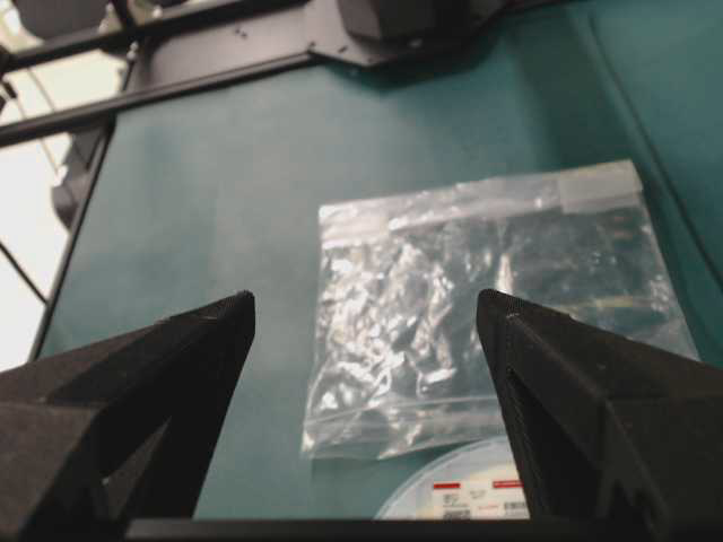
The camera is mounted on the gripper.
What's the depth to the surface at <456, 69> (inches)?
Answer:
Approximately 24.9 in.
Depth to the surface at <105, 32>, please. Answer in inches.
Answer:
Looks like 31.2 in.
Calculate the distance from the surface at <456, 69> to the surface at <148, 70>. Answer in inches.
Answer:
It comes to 13.0 in.
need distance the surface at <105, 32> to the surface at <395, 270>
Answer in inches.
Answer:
19.6 in
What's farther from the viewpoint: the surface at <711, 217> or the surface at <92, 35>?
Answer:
The surface at <92, 35> is farther.
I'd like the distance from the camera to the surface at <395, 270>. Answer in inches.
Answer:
Approximately 19.4 in.
